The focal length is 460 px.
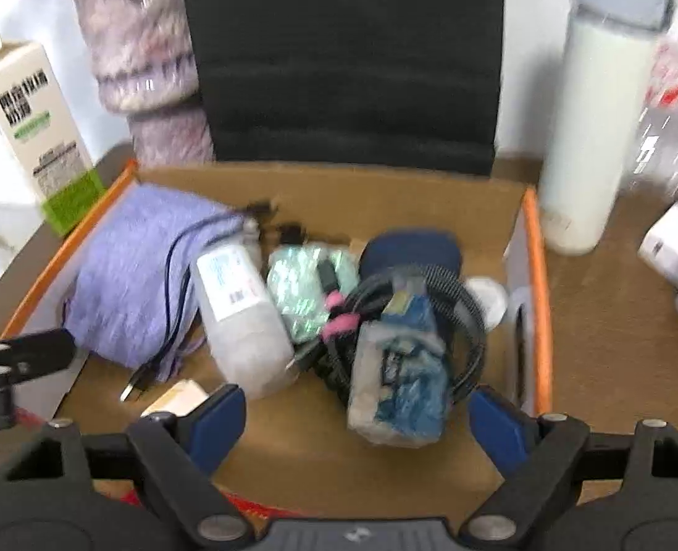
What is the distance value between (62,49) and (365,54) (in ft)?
1.550

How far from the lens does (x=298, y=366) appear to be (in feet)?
0.880

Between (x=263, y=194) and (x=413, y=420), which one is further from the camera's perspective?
(x=263, y=194)

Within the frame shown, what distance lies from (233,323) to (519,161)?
1.121 ft

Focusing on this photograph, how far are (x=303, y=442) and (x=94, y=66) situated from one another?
1.255 ft

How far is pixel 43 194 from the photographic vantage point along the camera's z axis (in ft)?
1.289

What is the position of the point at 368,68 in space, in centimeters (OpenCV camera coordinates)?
(2.1, -15.6, 32.1)

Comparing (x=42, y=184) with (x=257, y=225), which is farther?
(x=42, y=184)

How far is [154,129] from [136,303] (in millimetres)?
211

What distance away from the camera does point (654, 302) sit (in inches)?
11.65

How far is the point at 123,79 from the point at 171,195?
14.4 cm

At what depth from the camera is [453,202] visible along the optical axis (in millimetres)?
315

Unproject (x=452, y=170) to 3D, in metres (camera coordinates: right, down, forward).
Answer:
(0.092, -0.086, 0.361)

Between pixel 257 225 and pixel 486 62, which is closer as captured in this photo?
pixel 486 62

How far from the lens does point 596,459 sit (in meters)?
0.079

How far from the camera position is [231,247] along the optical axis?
11.22 inches

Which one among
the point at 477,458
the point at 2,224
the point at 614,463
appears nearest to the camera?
the point at 614,463

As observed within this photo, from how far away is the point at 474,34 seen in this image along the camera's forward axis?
10.70 inches

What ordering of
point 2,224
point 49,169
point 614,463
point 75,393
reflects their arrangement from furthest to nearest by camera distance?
point 2,224, point 49,169, point 75,393, point 614,463

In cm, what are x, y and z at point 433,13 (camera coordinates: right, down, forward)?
(6.3, -17.8, 27.2)

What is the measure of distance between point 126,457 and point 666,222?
16.07 inches

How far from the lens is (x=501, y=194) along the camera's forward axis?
29.9 centimetres

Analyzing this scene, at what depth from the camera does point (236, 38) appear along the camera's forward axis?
1.084ft
